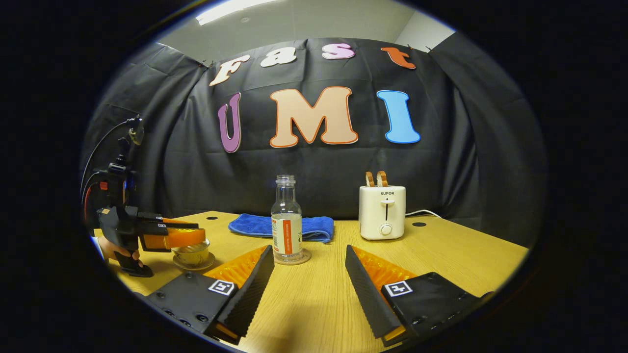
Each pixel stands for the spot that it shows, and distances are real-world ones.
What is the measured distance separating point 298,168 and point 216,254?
17.77 inches

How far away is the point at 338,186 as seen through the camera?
59.7 centimetres

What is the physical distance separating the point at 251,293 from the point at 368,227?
1.158ft

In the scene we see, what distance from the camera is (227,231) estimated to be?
429mm

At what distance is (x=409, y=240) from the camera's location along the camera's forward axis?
1.091ft

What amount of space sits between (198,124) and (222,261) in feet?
2.866

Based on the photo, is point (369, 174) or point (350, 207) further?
point (350, 207)

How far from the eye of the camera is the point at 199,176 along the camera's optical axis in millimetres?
666

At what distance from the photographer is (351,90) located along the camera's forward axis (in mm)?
568

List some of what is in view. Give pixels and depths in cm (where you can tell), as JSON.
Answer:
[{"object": "wooden table", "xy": [441, 250]}, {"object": "teacup", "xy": [192, 256], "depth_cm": 16.8}, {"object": "round coaster", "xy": [293, 259], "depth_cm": 27.4}, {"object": "white toaster", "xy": [382, 212], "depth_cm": 35.2}, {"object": "clear water bottle", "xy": [286, 220]}]

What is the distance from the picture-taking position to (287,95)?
0.607 m

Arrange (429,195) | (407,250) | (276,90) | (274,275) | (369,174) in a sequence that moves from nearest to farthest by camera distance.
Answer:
1. (274,275)
2. (407,250)
3. (369,174)
4. (429,195)
5. (276,90)

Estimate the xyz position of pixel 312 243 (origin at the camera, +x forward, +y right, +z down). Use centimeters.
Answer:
(38.2, -0.4, 18.9)

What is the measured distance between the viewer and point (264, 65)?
65.9 cm

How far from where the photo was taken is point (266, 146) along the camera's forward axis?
631 mm

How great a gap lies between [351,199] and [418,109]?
55.3 cm

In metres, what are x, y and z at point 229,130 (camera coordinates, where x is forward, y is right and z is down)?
(0.658, -0.420, -0.281)

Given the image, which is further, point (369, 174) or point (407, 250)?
point (369, 174)
